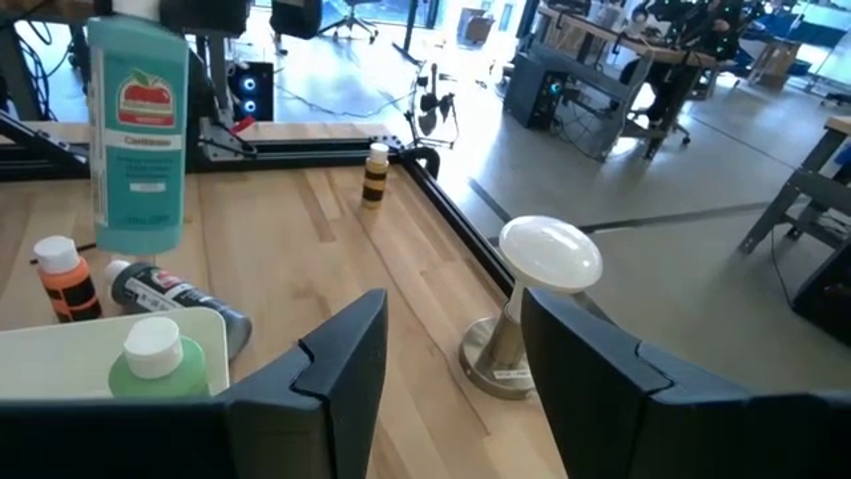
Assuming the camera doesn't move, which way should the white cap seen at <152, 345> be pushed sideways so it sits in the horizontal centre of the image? Right
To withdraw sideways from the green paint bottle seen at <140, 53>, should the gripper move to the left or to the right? Right
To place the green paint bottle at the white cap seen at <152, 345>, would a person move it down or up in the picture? Down
